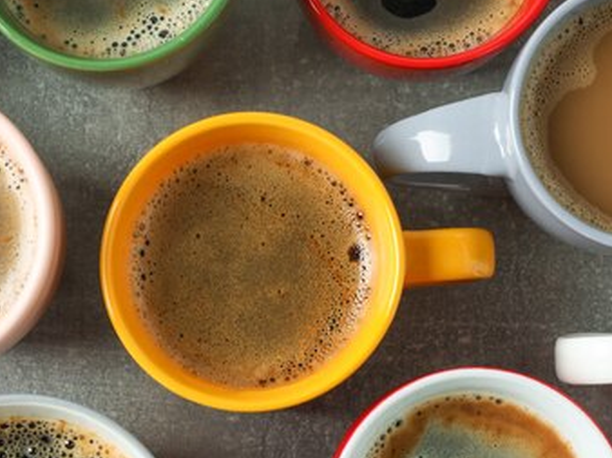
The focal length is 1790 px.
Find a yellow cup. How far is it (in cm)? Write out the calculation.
Pixel: (384, 236)
Endpoints: (102, 257), (493, 250)
Size in the image = sqrt((493 - 102)^2 + (257 - 250)^2) = 391 px
Physical size ≈ 11.3 cm
Depth = focal length * physical size / size in the image = 1790 * 11.3 / 391 = 51.7 cm
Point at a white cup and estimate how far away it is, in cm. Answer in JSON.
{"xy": [504, 147], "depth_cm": 51.9}
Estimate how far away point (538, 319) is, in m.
0.57
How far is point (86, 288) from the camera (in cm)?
56.7
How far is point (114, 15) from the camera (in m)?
0.55
